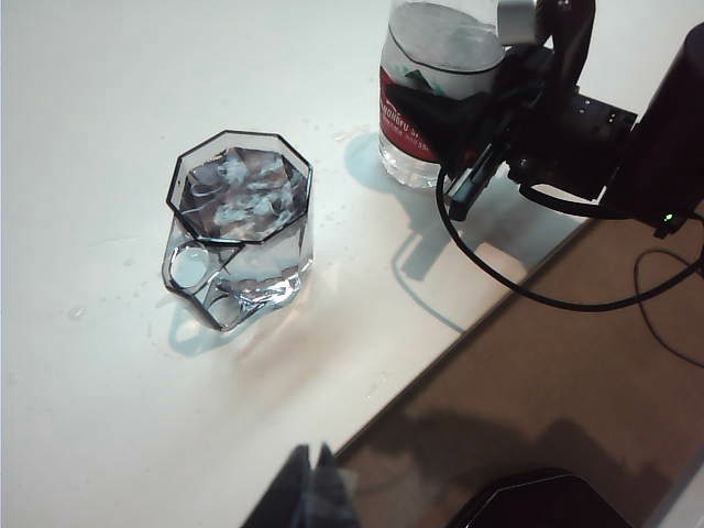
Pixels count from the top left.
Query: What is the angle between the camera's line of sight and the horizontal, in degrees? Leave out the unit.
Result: 62
